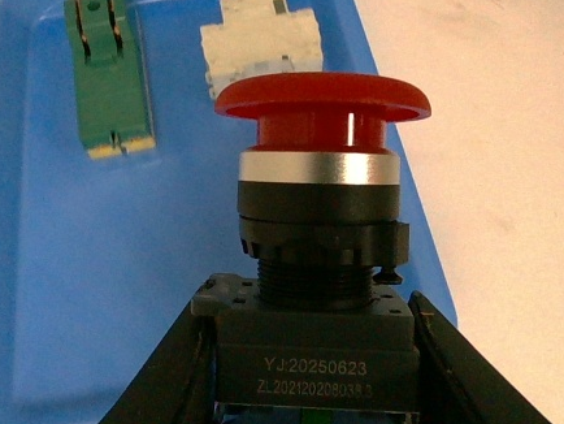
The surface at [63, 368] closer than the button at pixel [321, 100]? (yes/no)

no

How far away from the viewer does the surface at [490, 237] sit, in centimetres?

That's 32.2 cm.

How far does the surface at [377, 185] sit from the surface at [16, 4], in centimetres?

Straight line: 36.6 cm.

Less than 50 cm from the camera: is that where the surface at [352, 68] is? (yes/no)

yes

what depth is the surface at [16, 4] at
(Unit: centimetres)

I'd estimate 35.1 cm.

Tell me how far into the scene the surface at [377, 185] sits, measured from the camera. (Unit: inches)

Estimated at 3.3 in.

